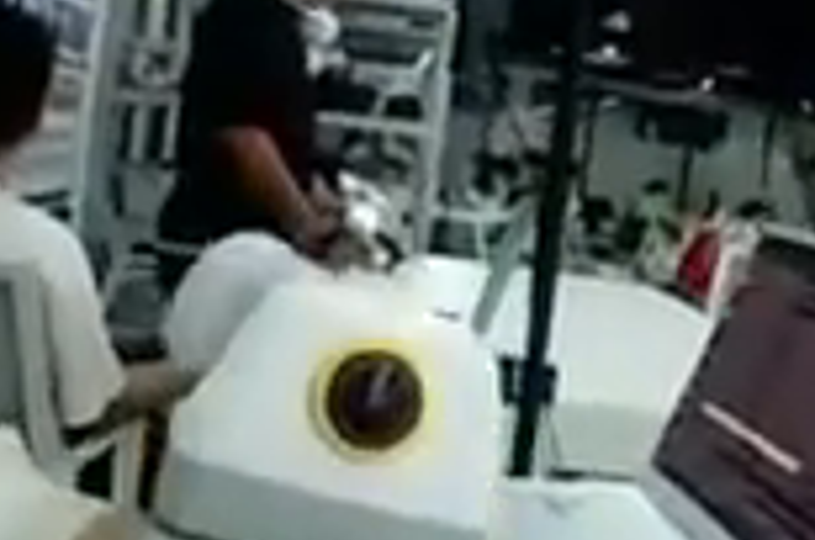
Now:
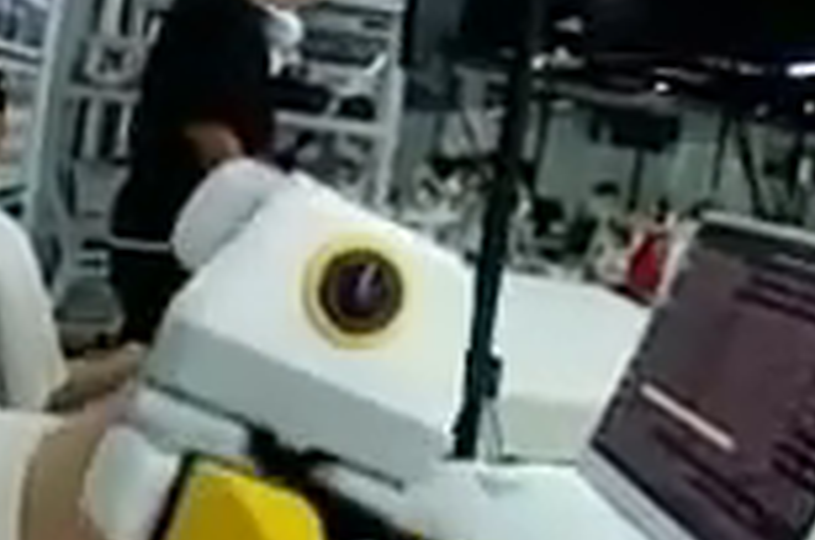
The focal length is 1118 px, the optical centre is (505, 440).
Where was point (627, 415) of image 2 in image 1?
[688, 434]
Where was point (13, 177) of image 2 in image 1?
[60, 181]
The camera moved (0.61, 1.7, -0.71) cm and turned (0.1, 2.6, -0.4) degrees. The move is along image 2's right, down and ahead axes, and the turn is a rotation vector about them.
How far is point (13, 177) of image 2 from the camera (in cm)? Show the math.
Same point in image 1: (60, 181)
Lens distortion: too large to triangulate
Estimated depth ~ 412.3 cm
